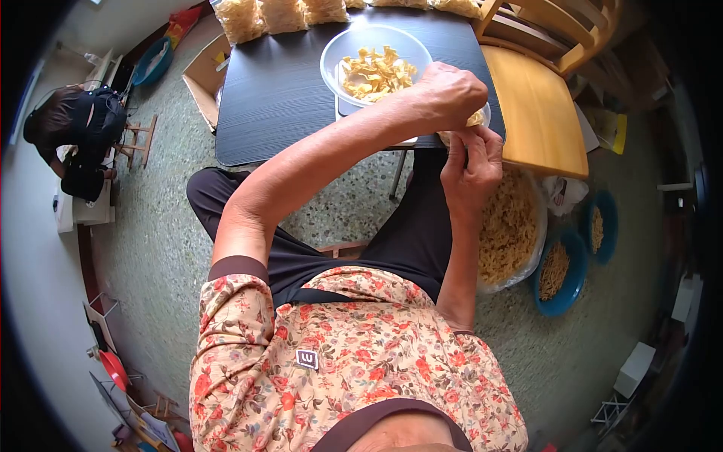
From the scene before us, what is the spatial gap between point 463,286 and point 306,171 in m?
0.28

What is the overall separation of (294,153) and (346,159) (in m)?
0.05

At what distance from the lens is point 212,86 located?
767 millimetres

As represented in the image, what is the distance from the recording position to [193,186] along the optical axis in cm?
41.3

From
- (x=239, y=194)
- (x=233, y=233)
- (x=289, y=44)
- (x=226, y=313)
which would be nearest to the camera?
(x=226, y=313)

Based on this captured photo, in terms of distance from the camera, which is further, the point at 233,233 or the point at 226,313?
the point at 233,233

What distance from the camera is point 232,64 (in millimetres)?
399

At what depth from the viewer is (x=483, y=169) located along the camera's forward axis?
23.3 centimetres

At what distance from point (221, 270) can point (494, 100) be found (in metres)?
0.55

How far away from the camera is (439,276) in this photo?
1.360 feet

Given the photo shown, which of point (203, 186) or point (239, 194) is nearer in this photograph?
point (239, 194)

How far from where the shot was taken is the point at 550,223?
90.4 centimetres

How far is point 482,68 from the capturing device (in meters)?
0.38

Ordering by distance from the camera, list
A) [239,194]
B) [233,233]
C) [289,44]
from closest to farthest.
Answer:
1. [233,233]
2. [239,194]
3. [289,44]

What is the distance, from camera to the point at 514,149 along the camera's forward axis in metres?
0.45

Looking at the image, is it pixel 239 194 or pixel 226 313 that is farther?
pixel 239 194

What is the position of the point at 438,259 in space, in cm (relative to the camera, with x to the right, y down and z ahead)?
(15.1, 7.2, 41.5)

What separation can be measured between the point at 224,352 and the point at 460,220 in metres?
0.30

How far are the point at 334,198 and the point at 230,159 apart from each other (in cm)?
53.2

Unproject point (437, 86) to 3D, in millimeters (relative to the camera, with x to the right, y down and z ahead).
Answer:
(82, -140, 200)

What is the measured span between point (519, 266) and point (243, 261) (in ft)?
2.95

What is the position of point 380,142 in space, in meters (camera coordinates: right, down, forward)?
(0.021, -0.076, 0.214)

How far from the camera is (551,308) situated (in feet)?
2.96
